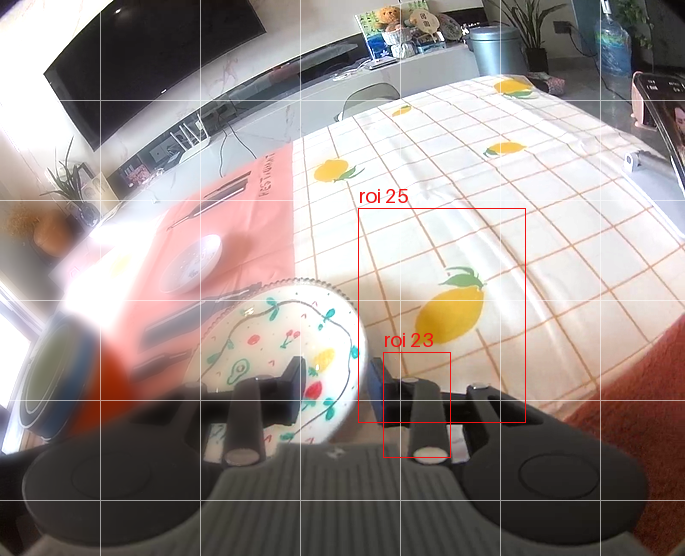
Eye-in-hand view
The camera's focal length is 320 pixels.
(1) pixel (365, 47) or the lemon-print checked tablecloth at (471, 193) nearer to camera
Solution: In the comparison between pixel (365, 47) and the lemon-print checked tablecloth at (471, 193), the closer to the camera is the lemon-print checked tablecloth at (471, 193).
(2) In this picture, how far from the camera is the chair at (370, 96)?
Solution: The chair at (370, 96) sits 41.4 inches from the camera.
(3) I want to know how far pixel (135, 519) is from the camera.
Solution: The camera is separated from pixel (135, 519) by 1.3 inches.
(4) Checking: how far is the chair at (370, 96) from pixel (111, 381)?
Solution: Between the chair at (370, 96) and pixel (111, 381), the distance is 47.2 inches.
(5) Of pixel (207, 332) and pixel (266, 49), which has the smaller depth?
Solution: Between pixel (266, 49) and pixel (207, 332), the nearer to the camera turns out to be pixel (207, 332).
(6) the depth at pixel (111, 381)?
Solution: Pixel (111, 381) has a depth from the camera of 8.7 inches.
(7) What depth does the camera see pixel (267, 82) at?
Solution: As far as I can tell, pixel (267, 82) is 55.1 inches from the camera.
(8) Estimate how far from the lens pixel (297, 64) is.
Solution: Pixel (297, 64) lies at roughly 53.2 inches from the camera.
